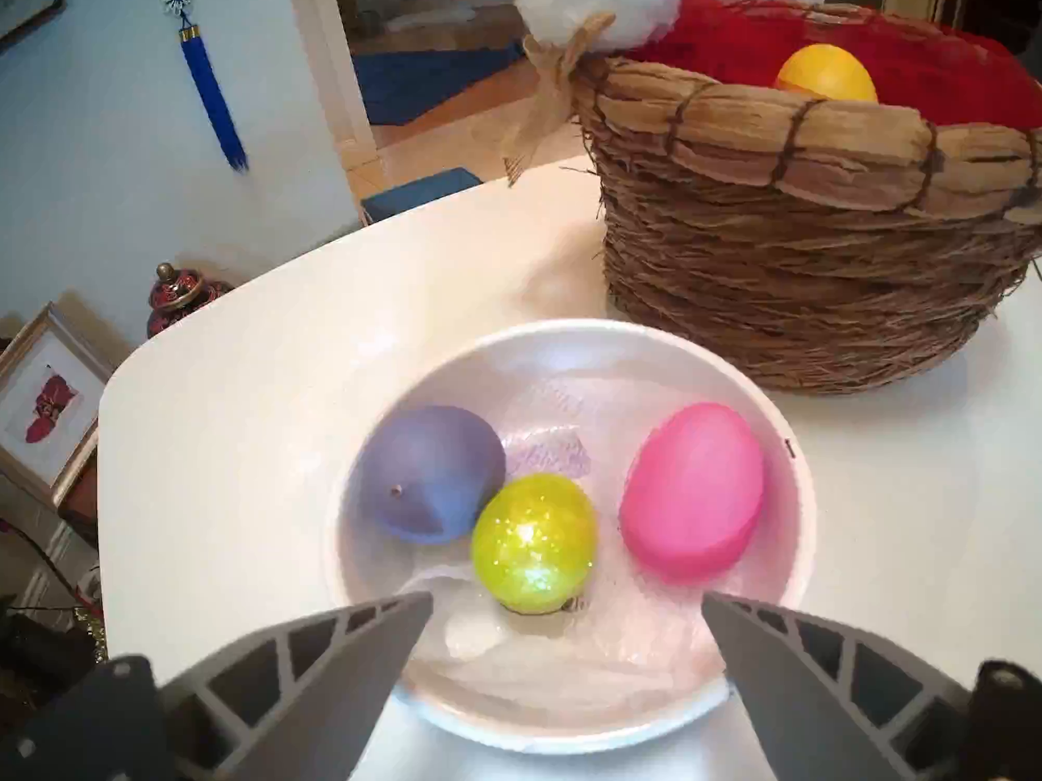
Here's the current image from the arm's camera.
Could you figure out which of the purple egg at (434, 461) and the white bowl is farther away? white bowl
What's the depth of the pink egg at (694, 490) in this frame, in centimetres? 13.8
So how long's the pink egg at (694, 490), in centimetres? 5.3
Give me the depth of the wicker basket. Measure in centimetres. 15.4
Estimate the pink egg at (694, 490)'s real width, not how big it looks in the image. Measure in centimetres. 3.7
